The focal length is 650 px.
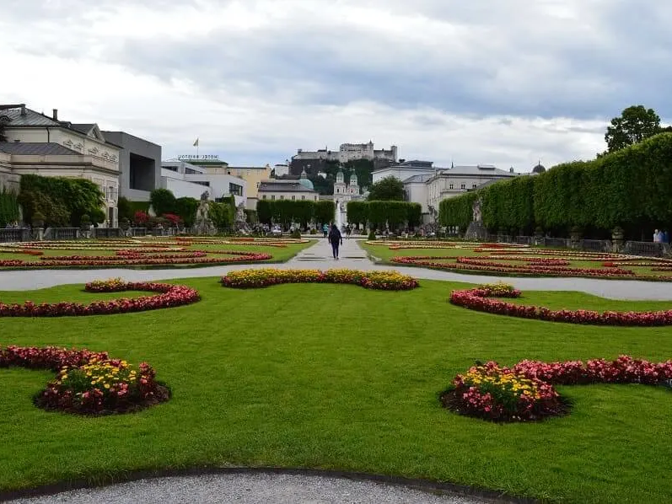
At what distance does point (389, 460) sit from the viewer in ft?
17.4

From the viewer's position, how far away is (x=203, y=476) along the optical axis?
519 cm

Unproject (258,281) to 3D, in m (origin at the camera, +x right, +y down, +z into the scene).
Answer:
(-1.98, 0.76, 16.53)

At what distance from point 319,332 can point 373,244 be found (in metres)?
40.8

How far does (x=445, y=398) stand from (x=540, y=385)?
3.25 ft

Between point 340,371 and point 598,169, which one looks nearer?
point 340,371

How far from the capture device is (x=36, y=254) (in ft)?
95.0

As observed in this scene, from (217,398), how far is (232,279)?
9.88 m

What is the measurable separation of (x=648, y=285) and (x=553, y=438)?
14709 mm

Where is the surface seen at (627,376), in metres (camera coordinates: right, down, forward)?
(3.44, 1.47, 7.56)

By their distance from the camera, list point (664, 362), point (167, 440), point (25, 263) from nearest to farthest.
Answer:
1. point (167, 440)
2. point (664, 362)
3. point (25, 263)

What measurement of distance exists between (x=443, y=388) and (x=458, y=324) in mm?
4173

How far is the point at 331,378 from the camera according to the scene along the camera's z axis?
7542 millimetres

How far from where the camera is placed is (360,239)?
7277cm

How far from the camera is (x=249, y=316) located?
11.8 metres

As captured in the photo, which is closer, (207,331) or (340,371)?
(340,371)

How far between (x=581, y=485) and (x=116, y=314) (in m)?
9.39

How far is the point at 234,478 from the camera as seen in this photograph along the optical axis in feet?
16.9

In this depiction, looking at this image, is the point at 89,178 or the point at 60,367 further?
the point at 89,178

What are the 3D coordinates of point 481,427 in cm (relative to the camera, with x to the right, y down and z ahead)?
(134, 163, 596)

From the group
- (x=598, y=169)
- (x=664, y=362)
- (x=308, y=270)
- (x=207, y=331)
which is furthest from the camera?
(x=598, y=169)

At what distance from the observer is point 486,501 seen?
4.81m

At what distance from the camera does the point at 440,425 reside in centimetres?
604
